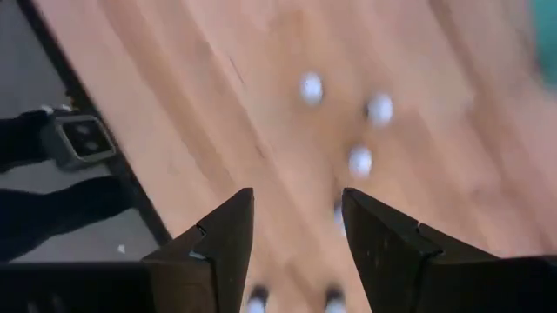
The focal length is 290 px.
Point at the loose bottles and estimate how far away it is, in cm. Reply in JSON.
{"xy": [360, 161], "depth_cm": 21.5}
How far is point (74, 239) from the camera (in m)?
0.318
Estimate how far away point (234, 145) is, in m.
0.274
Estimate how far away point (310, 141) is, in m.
0.260
